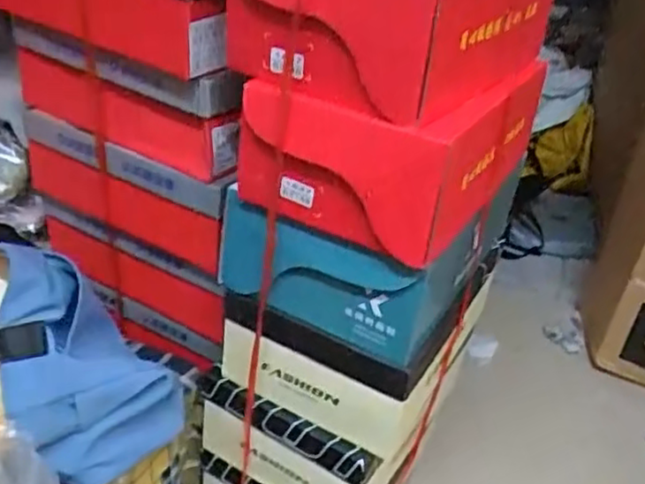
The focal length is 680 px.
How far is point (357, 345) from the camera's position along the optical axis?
639mm

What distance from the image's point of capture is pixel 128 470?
0.671 metres

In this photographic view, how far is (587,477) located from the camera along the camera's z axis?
134.3 centimetres

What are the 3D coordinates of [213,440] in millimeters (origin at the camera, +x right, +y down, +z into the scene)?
(-128, 233, 797)

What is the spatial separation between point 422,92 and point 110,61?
346 mm

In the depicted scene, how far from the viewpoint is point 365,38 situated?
0.487 meters

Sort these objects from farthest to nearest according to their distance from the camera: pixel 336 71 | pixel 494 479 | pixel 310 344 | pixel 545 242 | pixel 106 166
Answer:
pixel 545 242
pixel 494 479
pixel 106 166
pixel 310 344
pixel 336 71

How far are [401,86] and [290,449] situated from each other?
0.415 meters

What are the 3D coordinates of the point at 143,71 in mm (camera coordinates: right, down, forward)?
(-177, -169, 671)

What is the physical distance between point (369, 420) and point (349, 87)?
334 millimetres

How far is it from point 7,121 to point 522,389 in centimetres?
113.2

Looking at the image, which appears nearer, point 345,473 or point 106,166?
point 345,473

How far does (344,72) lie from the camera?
515 mm

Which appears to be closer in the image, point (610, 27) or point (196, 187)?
point (196, 187)

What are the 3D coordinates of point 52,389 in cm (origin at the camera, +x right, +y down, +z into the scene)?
(-23.9, 13.1, 60.0)

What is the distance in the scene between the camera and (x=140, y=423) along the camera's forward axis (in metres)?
0.658

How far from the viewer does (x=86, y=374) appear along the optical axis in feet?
2.005

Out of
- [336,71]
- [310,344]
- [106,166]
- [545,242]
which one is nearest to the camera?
[336,71]

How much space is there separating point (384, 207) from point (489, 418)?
1.081 metres

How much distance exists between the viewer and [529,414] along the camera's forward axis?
1.455 meters

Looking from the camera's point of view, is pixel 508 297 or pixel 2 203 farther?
pixel 508 297

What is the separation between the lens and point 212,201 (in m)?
0.713

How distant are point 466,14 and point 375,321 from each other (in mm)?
272
